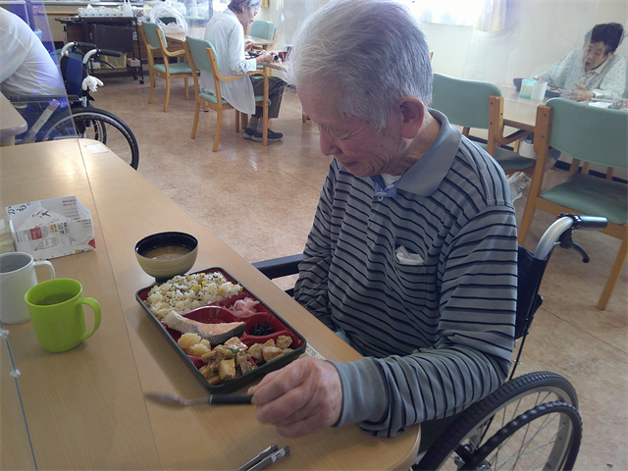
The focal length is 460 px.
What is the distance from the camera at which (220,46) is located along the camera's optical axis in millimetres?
4094

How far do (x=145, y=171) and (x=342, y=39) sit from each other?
322cm

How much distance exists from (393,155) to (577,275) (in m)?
2.15

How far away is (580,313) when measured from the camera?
85.9 inches

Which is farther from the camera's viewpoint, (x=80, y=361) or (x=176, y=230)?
(x=176, y=230)

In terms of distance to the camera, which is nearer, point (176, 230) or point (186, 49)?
point (176, 230)

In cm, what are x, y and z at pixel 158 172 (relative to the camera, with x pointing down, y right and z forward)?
(-50, -122, 361)

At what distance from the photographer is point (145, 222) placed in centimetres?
110

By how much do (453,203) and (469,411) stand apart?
35 centimetres

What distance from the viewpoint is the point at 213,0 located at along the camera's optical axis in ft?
25.0

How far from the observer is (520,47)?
4.29 meters

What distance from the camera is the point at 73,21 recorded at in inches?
247

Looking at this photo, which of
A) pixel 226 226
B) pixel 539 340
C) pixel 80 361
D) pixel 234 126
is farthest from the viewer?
pixel 234 126

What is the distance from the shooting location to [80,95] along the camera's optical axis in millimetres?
3010

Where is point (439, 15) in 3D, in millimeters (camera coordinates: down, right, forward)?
(-2380, 1351, 4984)

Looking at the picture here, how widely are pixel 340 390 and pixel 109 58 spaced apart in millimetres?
7379

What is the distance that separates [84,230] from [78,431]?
518 mm

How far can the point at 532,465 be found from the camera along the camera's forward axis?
1.45m

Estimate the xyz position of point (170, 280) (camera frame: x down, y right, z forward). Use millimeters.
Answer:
(84, -271, 869)

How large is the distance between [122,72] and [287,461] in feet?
25.1

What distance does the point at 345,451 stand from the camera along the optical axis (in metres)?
0.60

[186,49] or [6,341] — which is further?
[186,49]

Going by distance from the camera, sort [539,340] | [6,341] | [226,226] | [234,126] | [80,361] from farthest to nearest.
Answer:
[234,126] → [226,226] → [539,340] → [80,361] → [6,341]
